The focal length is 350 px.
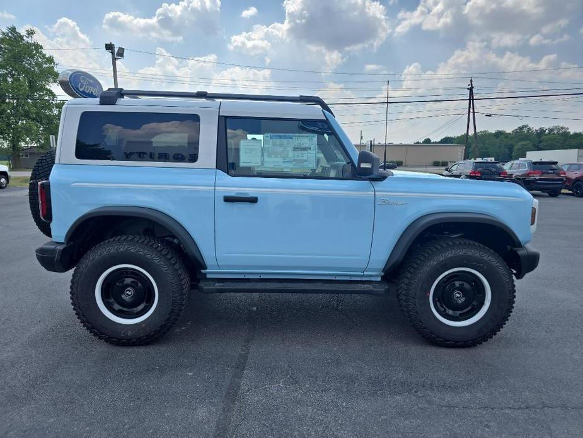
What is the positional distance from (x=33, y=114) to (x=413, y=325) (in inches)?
1768

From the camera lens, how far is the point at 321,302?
4.15m

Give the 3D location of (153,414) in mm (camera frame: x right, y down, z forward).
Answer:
(-887, 1257, 2262)

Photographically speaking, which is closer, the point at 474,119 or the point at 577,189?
the point at 577,189

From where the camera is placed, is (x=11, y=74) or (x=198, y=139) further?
(x=11, y=74)

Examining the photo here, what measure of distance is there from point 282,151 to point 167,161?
1.00 m

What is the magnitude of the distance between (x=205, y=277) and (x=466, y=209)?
7.98 feet

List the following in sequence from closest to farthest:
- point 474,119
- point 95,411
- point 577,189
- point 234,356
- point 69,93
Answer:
point 95,411, point 234,356, point 69,93, point 577,189, point 474,119

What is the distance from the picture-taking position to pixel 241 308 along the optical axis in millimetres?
3959

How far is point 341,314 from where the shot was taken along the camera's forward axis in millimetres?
3832

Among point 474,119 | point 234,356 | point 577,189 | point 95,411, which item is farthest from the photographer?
point 474,119

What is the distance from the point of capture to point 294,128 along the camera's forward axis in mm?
3133

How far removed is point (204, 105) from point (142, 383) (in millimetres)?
2295

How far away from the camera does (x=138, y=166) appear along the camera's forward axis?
304 cm

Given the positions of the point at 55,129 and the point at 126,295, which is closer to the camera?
the point at 126,295

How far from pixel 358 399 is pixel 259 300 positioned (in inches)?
78.4

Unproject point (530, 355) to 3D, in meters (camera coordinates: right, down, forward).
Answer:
(2.04, 1.17, 3.01)

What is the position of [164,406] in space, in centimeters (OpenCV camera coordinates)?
(-85, 125, 234)

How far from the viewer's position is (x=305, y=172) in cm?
311

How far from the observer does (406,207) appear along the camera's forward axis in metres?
3.05

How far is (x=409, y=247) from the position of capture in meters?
3.37

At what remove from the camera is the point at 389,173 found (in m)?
3.29

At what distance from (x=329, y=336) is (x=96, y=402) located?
6.37ft
